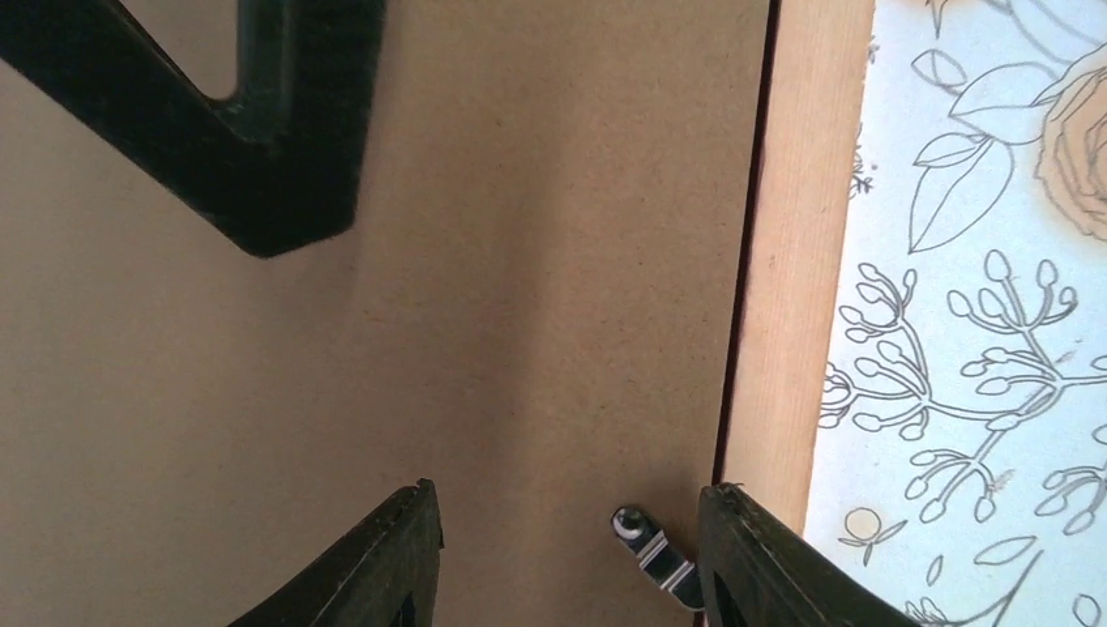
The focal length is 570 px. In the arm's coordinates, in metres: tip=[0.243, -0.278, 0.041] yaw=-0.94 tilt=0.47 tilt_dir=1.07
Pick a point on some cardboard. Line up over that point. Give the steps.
Cardboard: pixel (478, 349)
Spot straight below the gripper: (589, 477)
Gap right in the picture ≈ -0.025 m
Gap up in the picture ≈ 0.027 m
Picture right, in the arm's axes = (cos(yaw), sin(yaw)) = (cos(-0.94), sin(-0.94)) = (0.590, -0.808)
Picture up, in the arm's axes = (-sin(yaw), cos(yaw)) = (0.808, 0.590)
Move = gap right * picture right + gap up * picture up = -0.025 * (0.590, -0.808) + 0.027 * (0.808, 0.590) = (0.007, 0.036) m
New position = tip + move = (0.243, -0.278) + (0.007, 0.036) = (0.250, -0.242) m
Distance to move = sqrt(0.007^2 + 0.036^2) = 0.037 m
Lined up already (within 0.02 m)? 0.037 >= 0.02, so no
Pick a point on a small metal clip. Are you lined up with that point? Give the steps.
Small metal clip: pixel (674, 574)
Spot straight below the gripper: (589, 477)
Gap right in the picture ≈ 0.017 m
Gap up in the picture ≈ -0.016 m
Picture right, in the arm's axes = (cos(yaw), sin(yaw)) = (cos(-0.94), sin(-0.94)) = (0.590, -0.808)
Picture up, in the arm's axes = (-sin(yaw), cos(yaw)) = (0.808, 0.590)
Move = gap right * picture right + gap up * picture up = 0.017 * (0.590, -0.808) + (-0.016) * (0.808, 0.590) = (-0.003, -0.023) m
New position = tip + move = (0.243, -0.278) + (-0.003, -0.023) = (0.240, -0.301) m
Distance to move = sqrt((-0.003)^2 + (-0.023)^2) = 0.023 m
Lined up (within 0.02 m)? 0.023 >= 0.02, so no
